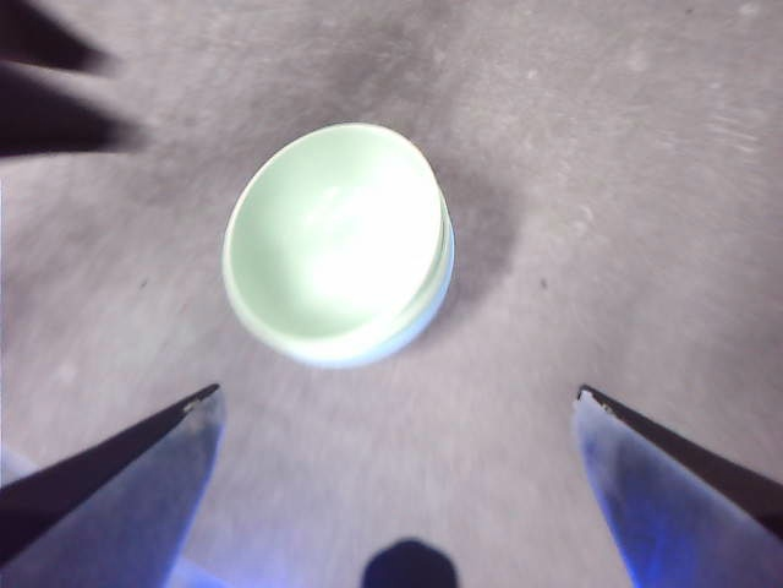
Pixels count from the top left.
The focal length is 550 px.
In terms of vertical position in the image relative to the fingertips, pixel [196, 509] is further down.
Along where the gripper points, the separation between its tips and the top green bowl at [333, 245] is 257 mm.
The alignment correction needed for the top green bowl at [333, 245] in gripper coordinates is 47 mm to the left and 37 mm down.
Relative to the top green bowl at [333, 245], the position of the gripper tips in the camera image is lower.
